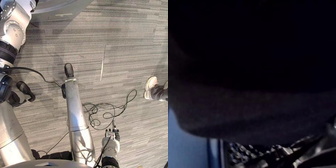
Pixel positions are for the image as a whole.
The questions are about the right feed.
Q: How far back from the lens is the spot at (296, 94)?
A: 2.4 in
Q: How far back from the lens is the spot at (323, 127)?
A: 3.2 in
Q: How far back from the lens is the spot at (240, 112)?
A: 2.4 in
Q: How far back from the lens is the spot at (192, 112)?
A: 2.5 in
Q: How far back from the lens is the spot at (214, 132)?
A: 2.6 in
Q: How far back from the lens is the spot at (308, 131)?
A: 2.9 in
